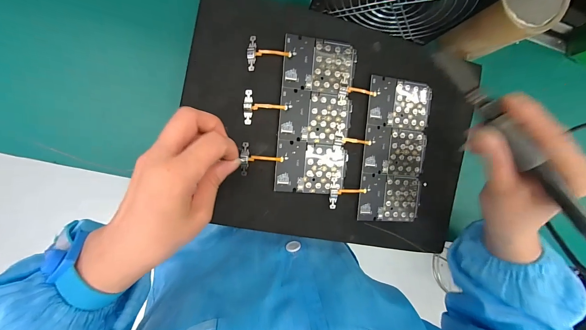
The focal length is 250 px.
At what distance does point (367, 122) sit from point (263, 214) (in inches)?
6.15

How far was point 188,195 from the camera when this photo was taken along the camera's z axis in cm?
18.7

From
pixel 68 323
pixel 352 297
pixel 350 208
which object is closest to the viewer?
pixel 68 323

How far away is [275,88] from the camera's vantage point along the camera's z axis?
0.272 metres

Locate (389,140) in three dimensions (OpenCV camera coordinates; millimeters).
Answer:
(113, -29, 299)

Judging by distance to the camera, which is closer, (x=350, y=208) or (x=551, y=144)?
(x=551, y=144)

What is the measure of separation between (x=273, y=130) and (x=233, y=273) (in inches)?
6.88

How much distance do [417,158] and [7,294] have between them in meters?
0.382

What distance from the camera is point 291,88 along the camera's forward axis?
0.274 meters

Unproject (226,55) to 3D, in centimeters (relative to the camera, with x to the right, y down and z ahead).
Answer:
(-6.8, -11.0, 25.8)

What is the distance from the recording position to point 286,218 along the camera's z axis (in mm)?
282

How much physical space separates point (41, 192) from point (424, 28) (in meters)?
2.285

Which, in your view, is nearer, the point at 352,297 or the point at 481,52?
the point at 352,297

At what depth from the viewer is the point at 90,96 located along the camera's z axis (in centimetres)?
49.6

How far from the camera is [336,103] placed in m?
0.283

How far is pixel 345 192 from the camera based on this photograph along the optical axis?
29.3 centimetres

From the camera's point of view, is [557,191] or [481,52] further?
[481,52]

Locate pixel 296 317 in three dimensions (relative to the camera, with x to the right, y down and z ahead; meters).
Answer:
(0.003, 0.140, 0.234)

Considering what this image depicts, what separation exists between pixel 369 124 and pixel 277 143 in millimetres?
108

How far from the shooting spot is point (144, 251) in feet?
0.606

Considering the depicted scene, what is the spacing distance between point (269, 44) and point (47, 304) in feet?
0.924

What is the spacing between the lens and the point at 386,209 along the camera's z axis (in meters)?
0.304

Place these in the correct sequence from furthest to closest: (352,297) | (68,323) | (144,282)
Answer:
(352,297) → (144,282) → (68,323)
